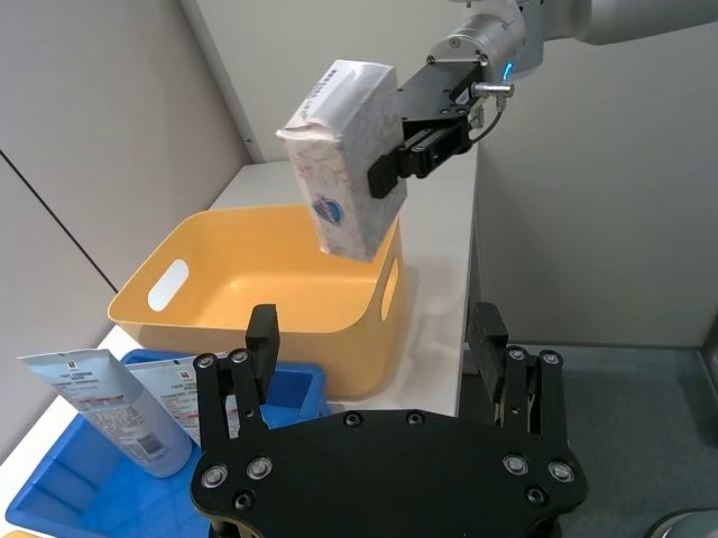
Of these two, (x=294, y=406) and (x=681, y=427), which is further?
(x=681, y=427)

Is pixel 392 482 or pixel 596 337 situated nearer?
pixel 392 482

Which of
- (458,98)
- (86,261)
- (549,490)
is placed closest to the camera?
(549,490)

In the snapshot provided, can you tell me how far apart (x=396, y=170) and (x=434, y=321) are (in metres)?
0.258

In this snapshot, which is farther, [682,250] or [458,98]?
[682,250]

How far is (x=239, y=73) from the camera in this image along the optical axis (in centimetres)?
77.3

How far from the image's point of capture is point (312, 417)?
36.8cm

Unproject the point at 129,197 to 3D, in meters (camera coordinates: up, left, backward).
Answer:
(0.100, 0.320, -0.613)

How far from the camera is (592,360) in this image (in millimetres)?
1110

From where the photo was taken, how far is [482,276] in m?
0.976

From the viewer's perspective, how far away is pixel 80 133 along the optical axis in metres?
0.538

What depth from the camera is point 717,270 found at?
0.854 metres

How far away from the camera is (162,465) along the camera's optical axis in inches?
15.16

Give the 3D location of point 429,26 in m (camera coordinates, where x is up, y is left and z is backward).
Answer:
(0.368, -0.107, -0.662)

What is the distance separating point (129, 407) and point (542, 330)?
0.945 m

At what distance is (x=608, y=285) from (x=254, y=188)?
0.755 meters

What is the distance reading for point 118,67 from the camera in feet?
1.952

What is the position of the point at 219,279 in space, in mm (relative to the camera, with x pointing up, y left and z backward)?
(-13, 180, -572)

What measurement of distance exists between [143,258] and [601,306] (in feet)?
3.019

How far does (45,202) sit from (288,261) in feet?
0.924

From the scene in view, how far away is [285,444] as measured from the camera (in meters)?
0.111

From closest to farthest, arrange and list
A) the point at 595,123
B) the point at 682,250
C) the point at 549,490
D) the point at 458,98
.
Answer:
the point at 549,490 < the point at 458,98 < the point at 595,123 < the point at 682,250

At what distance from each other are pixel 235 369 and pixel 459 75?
0.842 ft
